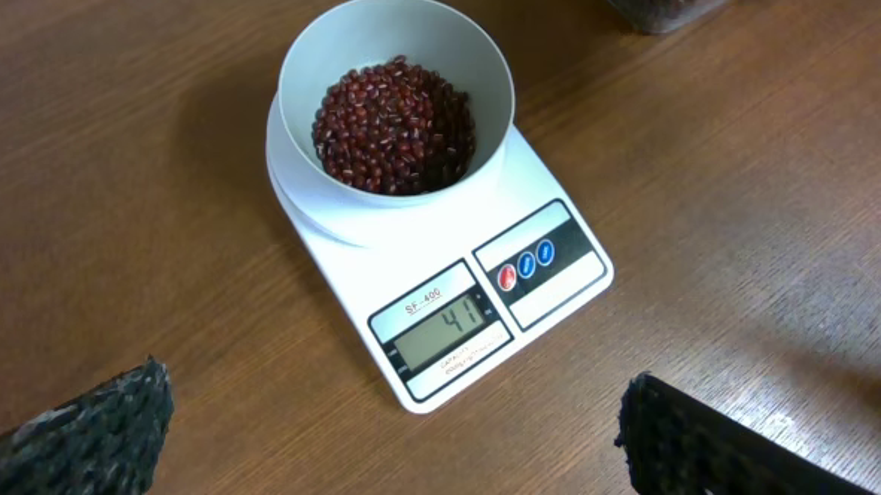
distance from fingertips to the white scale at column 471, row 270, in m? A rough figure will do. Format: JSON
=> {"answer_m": 0.19}
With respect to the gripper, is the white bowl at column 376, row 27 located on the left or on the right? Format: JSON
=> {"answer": "left"}
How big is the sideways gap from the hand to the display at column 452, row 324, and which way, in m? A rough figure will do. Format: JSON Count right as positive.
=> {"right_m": 0.03}
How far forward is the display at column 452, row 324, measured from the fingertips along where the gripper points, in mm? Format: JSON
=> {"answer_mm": 154}
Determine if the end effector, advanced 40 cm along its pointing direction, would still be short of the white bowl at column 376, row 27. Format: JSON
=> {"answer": false}
